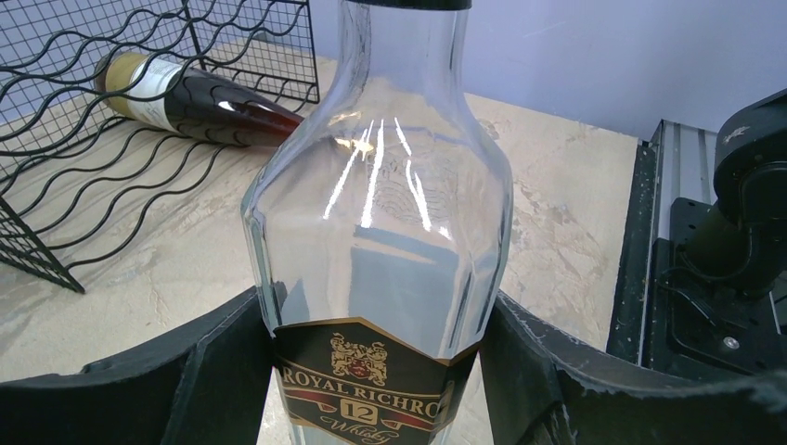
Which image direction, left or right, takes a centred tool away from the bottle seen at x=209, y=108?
right

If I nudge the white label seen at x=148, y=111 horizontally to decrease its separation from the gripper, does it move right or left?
right

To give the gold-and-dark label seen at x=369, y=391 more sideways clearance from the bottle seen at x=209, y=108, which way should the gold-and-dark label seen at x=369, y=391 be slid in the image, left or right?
right

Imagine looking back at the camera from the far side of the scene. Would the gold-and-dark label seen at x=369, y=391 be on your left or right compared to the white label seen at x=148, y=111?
left

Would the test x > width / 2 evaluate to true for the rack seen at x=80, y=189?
no

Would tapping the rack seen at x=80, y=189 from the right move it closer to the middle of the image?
no

